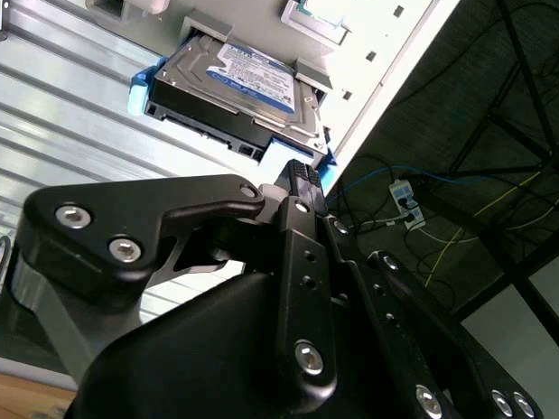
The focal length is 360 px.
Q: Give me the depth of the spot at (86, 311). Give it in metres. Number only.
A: 0.068
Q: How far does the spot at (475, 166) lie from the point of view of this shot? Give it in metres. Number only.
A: 1.264
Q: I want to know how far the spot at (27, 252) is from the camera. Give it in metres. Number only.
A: 0.069
